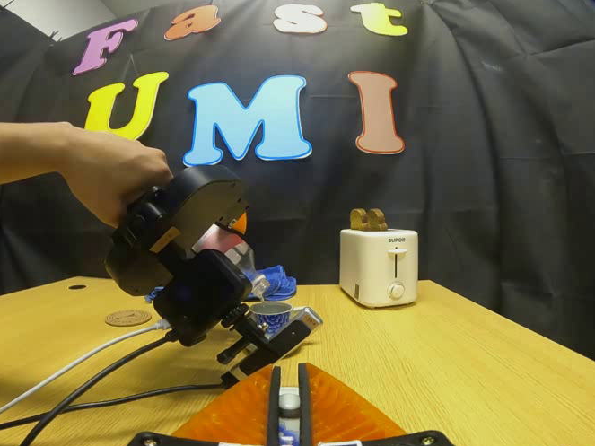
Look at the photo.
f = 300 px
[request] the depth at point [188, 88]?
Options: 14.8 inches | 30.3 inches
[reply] 30.3 inches
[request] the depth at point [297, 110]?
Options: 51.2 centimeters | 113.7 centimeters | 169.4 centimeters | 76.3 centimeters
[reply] 76.3 centimeters
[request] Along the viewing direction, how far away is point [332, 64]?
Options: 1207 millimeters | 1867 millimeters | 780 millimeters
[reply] 780 millimeters
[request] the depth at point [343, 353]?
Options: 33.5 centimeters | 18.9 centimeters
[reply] 33.5 centimeters
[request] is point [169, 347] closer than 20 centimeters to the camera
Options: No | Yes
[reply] No
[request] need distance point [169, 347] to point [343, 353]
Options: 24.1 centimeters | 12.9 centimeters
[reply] 24.1 centimeters
